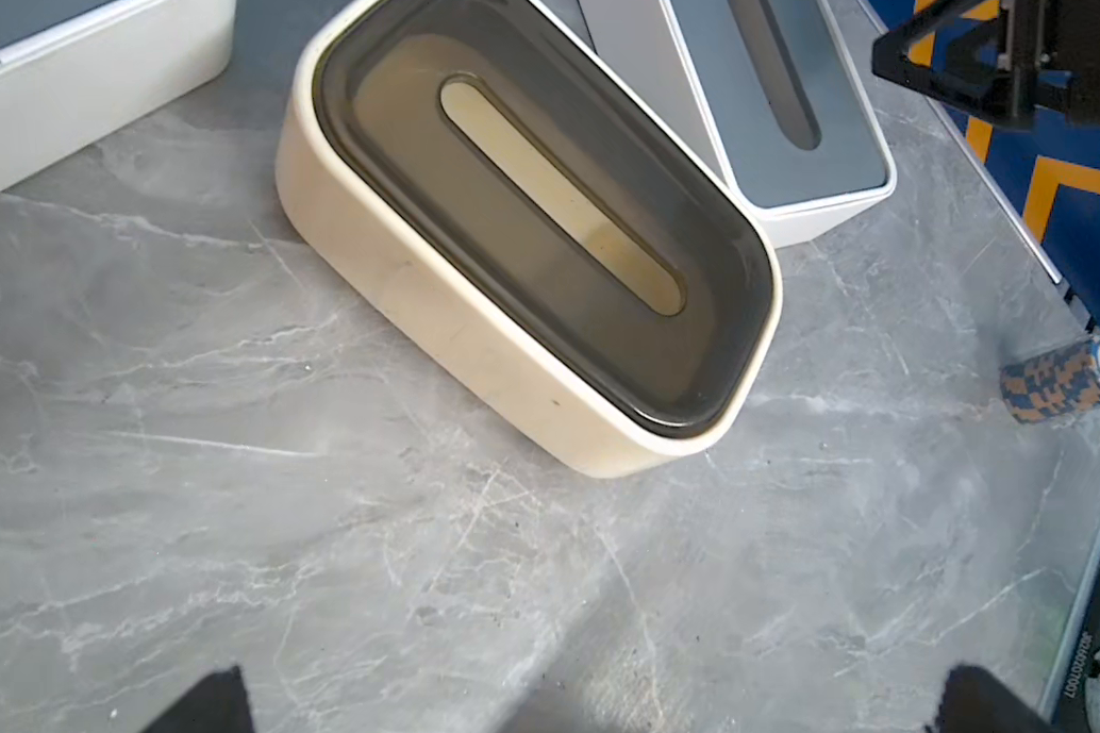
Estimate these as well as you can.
Pulling a blind down over this picture from the top, which disappears first: the small patterned can seen at x=1080, y=376 or the grey oval-slotted lid seen at x=455, y=30?
Answer: The grey oval-slotted lid.
Pushing the small patterned can seen at x=1080, y=376 over toward the grey oval-slotted lid seen at x=455, y=30: left or right, camera view?
Answer: Left.
If the small patterned can seen at x=1080, y=376 got shoved toward the grey oval-slotted lid seen at x=455, y=30, would it move to the right from the camera's view?
Answer: No.
